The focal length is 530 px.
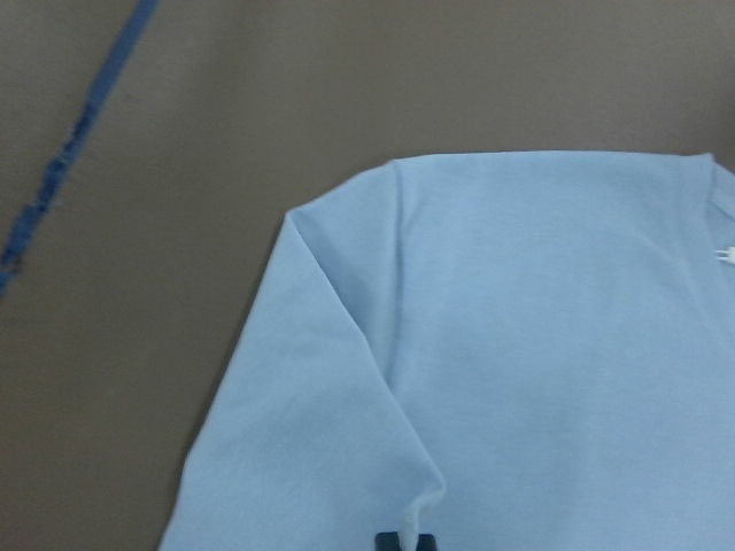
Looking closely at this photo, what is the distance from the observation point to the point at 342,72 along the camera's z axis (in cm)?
26.8

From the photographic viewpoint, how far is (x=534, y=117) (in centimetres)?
27.2

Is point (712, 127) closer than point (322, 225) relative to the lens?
No

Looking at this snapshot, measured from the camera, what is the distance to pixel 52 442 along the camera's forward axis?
0.210 meters

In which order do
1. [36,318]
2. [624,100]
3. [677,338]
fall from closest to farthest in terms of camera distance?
1. [36,318]
2. [677,338]
3. [624,100]

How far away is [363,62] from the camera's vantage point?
10.68 inches

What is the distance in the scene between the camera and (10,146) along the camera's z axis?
0.241 m

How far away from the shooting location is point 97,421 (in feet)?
0.701

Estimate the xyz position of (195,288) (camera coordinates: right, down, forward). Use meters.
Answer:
(-0.075, 0.004, 0.232)

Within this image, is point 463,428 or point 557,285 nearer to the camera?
point 463,428

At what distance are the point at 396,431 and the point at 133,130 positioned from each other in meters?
0.181

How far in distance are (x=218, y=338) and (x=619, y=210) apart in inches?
7.83

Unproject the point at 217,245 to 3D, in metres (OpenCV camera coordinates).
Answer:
(-0.067, -0.015, 0.238)

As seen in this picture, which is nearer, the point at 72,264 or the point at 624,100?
the point at 72,264

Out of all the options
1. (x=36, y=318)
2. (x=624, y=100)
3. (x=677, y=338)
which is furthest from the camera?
(x=624, y=100)

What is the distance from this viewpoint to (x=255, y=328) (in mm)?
228

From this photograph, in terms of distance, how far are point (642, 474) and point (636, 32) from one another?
0.231 m

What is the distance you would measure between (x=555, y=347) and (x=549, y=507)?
6.7cm

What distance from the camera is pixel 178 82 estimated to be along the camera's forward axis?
10.17 inches

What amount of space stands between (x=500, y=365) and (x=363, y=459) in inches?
2.91

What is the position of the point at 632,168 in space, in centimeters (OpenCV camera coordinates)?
(13.3, -5.6, 26.9)

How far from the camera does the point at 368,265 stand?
0.794 ft

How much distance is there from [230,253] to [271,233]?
0.066ft
